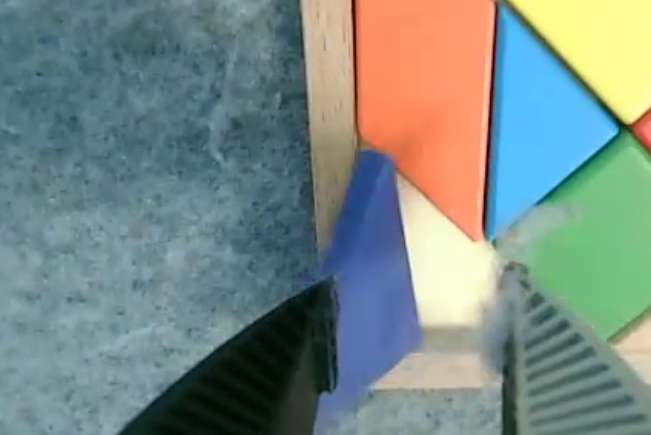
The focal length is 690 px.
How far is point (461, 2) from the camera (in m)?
0.126
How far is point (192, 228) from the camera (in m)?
0.155
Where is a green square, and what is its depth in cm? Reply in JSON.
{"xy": [637, 240], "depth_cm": 14.1}
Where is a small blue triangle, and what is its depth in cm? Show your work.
Position in the image: (548, 125)
Edges: (492, 121), (617, 128)
Apparent span = √((617 - 492)² + (128 - 121)²) = 125 px
Real span ≈ 2.4 cm
Depth = focal length · real span / apparent span = 690 · 2.4 / 125 = 13.2 cm
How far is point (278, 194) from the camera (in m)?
0.151
